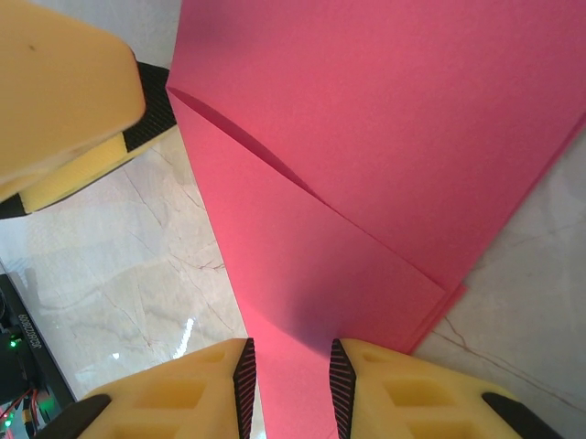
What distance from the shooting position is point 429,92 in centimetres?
6.7

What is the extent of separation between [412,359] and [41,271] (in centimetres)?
30.7

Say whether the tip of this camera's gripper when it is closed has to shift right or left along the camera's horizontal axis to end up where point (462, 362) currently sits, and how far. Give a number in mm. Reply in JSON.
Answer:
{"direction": "right", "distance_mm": 34}

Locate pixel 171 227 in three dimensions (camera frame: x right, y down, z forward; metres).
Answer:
(-0.045, 0.002, 0.139)

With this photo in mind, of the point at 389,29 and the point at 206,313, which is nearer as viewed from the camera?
the point at 389,29

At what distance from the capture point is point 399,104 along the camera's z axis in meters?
0.071

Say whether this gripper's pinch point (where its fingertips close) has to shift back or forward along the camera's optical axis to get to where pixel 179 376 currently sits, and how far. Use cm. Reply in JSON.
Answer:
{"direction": "back", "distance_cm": 2.3}

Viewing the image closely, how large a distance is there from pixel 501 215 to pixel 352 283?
1.40 inches

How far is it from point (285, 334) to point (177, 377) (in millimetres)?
41

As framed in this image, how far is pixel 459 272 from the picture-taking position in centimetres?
6.9

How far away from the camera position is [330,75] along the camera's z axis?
3.14 inches

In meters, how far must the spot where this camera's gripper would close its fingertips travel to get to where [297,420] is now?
0.031

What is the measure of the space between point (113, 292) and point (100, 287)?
0.060 ft

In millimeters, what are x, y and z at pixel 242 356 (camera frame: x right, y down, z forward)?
(-10, 30, 79)

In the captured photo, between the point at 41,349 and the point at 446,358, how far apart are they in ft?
1.223

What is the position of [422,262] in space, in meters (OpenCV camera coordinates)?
(0.027, 0.008, 0.074)

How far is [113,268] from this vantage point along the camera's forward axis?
0.185 metres

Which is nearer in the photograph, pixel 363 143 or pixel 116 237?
pixel 363 143

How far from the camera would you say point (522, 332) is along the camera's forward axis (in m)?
0.065

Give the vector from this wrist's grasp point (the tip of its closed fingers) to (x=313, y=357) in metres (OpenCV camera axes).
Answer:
(0.005, 0.003, 0.006)

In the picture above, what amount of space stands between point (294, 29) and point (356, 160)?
34 mm

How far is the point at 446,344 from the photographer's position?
0.075 metres

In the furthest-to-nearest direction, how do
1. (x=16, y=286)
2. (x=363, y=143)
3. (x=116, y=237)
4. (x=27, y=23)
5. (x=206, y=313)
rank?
(x=16, y=286), (x=116, y=237), (x=206, y=313), (x=363, y=143), (x=27, y=23)

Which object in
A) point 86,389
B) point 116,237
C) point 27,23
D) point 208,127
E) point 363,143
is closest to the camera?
point 27,23

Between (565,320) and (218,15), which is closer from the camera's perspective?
(565,320)

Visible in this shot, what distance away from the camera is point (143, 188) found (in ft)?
0.485

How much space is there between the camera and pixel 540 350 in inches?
2.49
